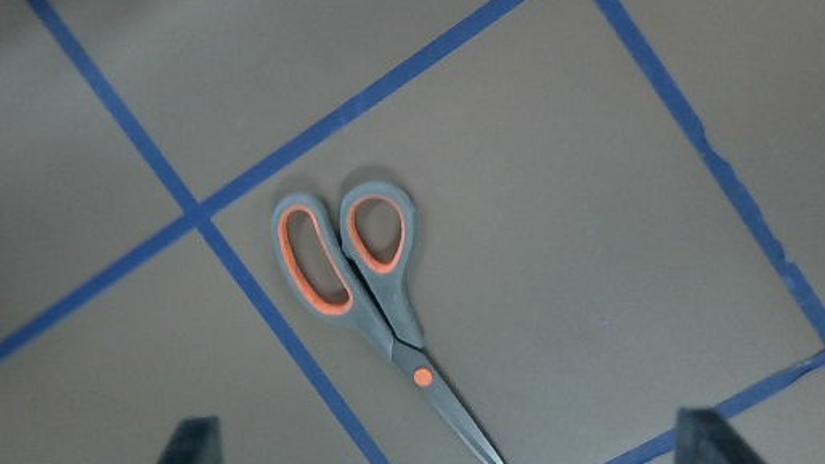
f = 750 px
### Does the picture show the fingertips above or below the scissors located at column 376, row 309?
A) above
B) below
B

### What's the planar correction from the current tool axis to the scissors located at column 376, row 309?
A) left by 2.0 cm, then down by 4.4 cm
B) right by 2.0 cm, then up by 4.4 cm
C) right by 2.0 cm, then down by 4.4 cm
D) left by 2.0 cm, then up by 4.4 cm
A

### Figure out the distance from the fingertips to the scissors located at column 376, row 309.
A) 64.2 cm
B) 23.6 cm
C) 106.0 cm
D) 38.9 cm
B

